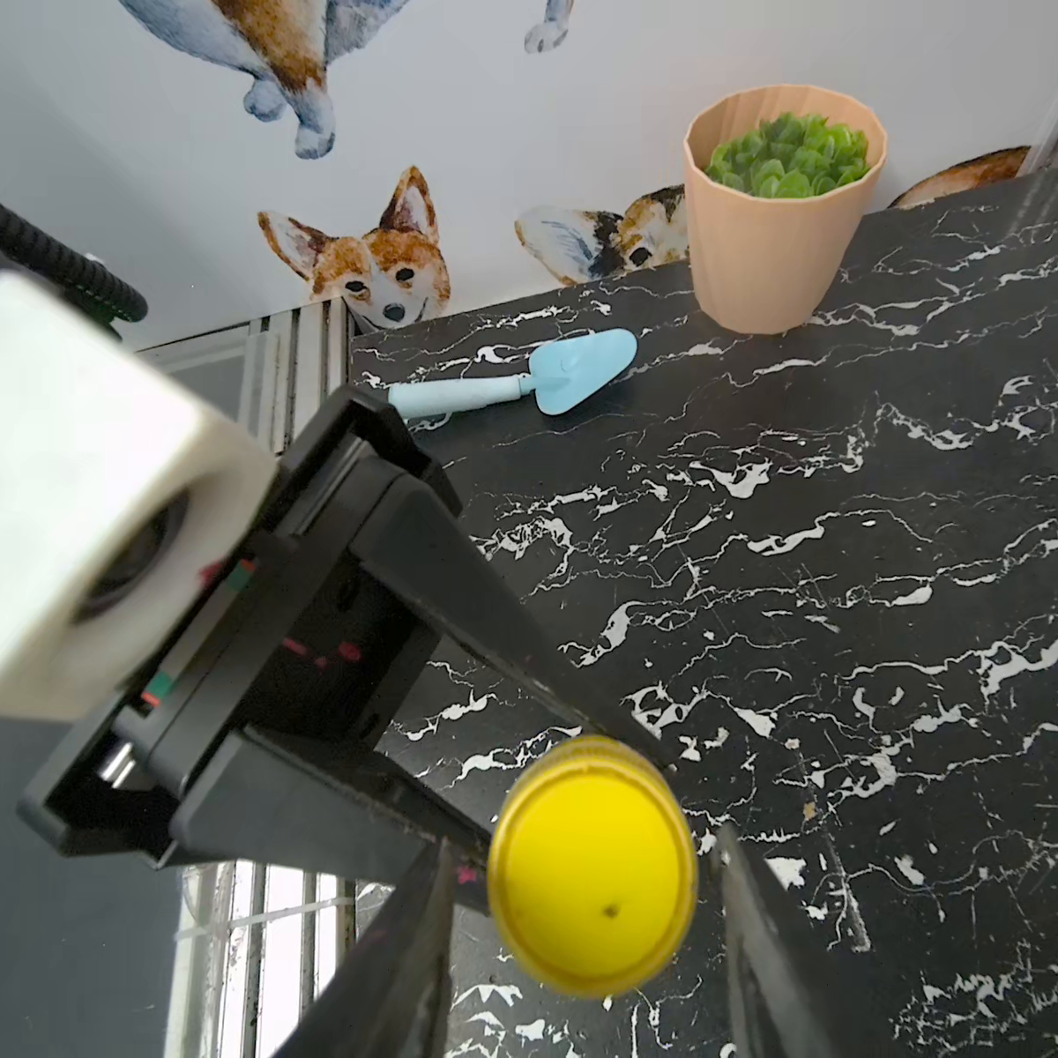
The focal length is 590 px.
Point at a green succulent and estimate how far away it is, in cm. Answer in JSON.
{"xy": [786, 156], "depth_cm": 39.5}
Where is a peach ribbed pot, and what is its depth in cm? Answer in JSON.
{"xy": [782, 275], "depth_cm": 42.3}
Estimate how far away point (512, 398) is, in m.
0.478
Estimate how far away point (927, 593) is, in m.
0.368
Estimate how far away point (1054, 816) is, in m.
0.306
